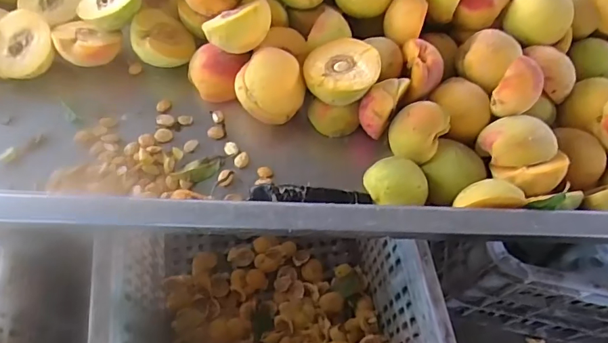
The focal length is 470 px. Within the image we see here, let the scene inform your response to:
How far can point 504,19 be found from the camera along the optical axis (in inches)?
18.80

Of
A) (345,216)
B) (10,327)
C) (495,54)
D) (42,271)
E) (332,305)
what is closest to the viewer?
(345,216)

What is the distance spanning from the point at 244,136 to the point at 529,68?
257mm

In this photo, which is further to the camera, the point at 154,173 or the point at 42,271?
the point at 42,271

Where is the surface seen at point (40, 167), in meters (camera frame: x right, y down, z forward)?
(-0.226, -0.004, 0.401)

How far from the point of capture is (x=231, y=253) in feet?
2.62

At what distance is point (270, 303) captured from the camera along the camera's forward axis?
0.76 meters

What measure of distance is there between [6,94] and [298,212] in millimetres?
317

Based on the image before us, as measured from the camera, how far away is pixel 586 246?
562mm

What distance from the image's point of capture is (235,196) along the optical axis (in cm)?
40.3

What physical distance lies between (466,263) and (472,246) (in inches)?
1.33

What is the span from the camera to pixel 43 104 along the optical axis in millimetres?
441

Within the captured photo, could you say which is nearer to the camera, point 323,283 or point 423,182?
point 423,182

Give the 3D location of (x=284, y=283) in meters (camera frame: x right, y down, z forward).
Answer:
(-0.031, 0.181, 0.759)

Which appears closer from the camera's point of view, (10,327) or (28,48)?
(28,48)

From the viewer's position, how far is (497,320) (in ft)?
2.62

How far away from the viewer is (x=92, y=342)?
0.46m

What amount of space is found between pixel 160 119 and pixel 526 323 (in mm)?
674

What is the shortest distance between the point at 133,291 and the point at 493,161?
1.426 ft

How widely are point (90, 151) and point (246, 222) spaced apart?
0.17 m

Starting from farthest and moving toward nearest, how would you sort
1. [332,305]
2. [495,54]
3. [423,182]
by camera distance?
1. [332,305]
2. [495,54]
3. [423,182]

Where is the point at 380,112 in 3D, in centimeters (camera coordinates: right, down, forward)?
(6.7, -5.1, 40.6)

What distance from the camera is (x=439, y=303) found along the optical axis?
1.649 ft
